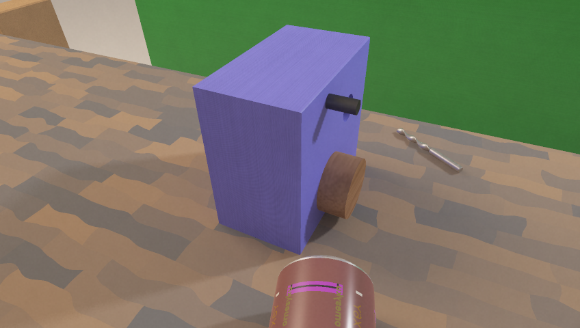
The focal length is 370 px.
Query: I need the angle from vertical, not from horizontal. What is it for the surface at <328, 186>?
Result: approx. 34 deg
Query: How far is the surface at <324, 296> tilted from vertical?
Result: approx. 89 deg
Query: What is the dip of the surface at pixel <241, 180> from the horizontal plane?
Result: approx. 90 deg
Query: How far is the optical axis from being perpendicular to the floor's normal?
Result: approx. 38 deg
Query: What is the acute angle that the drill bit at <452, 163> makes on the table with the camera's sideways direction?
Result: approx. 59 deg
